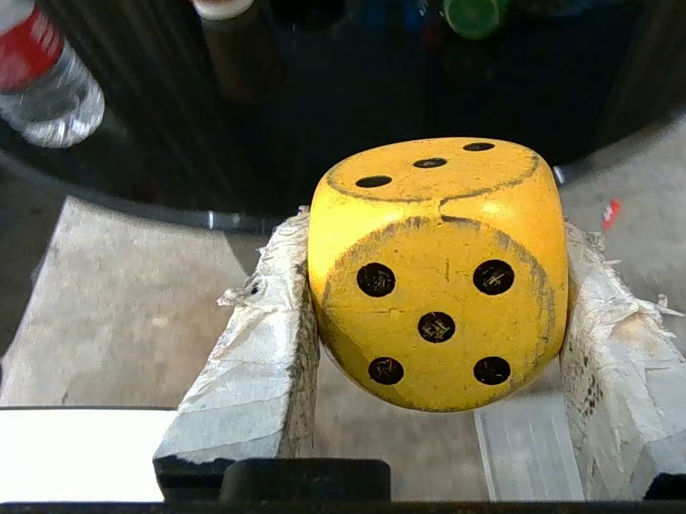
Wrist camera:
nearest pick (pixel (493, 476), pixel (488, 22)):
Pixel (488, 22)
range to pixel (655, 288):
71.6 cm
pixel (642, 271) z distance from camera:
73.0 cm
